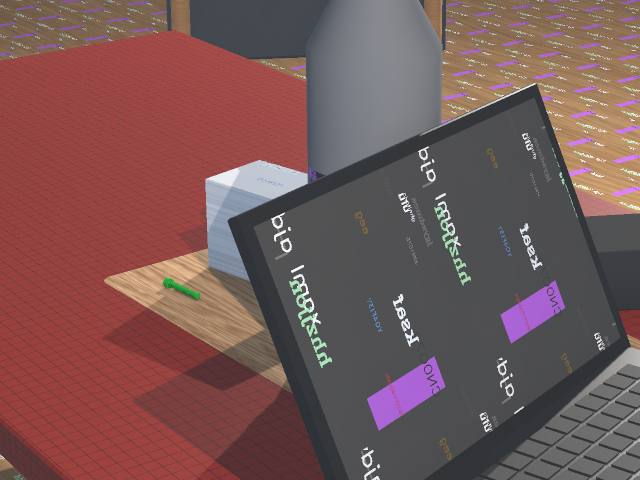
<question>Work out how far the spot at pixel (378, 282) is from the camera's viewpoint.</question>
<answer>979 millimeters</answer>
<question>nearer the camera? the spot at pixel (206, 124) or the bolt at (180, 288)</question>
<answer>The bolt at (180, 288)</answer>
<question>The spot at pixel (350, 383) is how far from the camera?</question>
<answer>943 millimeters</answer>
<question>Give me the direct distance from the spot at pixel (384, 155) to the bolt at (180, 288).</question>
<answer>321 millimeters</answer>
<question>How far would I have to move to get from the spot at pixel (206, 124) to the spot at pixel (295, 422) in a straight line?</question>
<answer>650 millimeters</answer>
